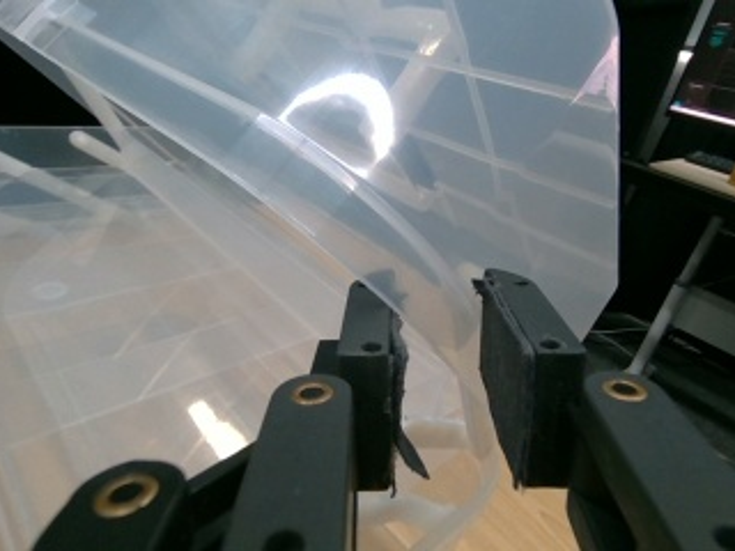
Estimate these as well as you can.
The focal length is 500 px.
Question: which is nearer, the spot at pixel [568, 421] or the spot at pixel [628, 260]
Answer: Should be the spot at pixel [568, 421].

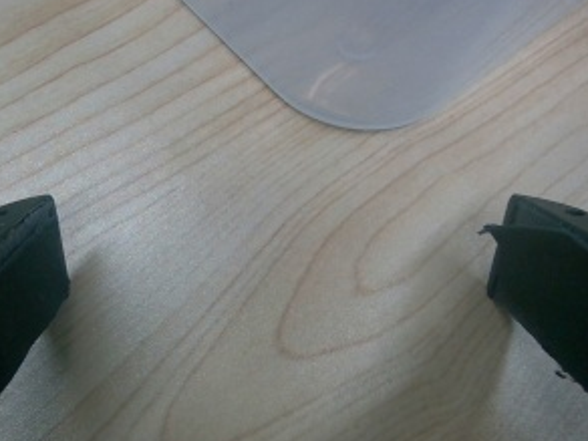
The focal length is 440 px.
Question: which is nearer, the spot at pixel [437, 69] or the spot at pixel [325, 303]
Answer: Should be the spot at pixel [325, 303].

